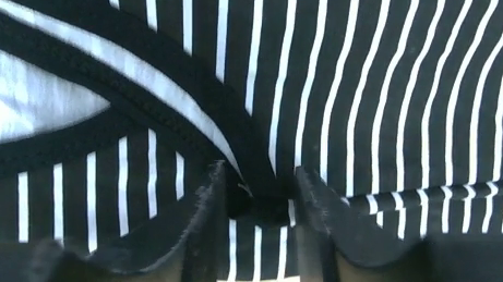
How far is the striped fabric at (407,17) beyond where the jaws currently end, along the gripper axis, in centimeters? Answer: 5 centimeters
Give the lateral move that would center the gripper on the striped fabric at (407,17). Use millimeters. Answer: right 53 millimeters
